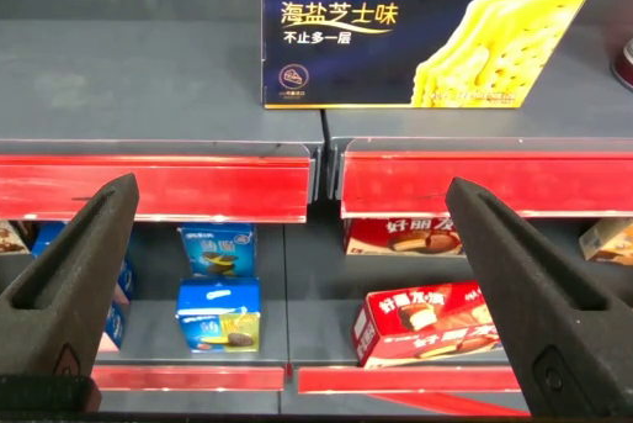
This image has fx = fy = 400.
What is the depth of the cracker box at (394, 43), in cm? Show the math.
Real span ≈ 16.0 cm
Edges: (262, 43), (557, 43)
Span in pixels = 557 - 262 = 295 px
Distance = focal length · real span / span in pixels = 400 · 16.0 / 295 = 21.7 cm
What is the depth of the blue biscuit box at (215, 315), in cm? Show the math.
Real span ≈ 9.7 cm
Edges: (176, 315), (259, 315)
Span in pixels = 259 - 176 = 83 px
Distance = focal length · real span / span in pixels = 400 · 9.7 / 83 = 46.7 cm
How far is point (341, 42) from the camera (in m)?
0.219
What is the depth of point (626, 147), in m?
0.234
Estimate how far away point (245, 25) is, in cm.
31.0
